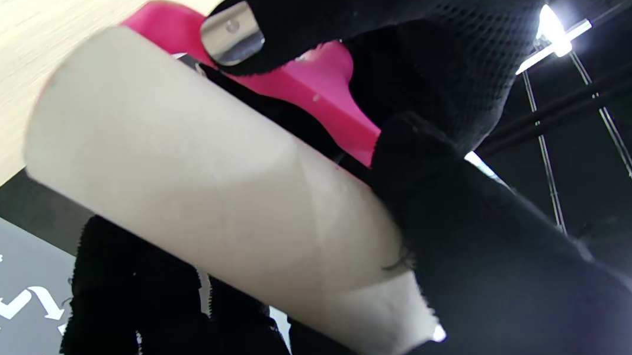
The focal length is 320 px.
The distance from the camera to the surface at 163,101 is 6.9 cm.
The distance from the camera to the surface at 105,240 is 8.8 cm.
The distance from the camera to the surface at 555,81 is 315.2 cm.
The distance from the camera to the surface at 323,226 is 7.8 cm.
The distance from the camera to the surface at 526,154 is 293.7 cm.
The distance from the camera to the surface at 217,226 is 7.3 cm.
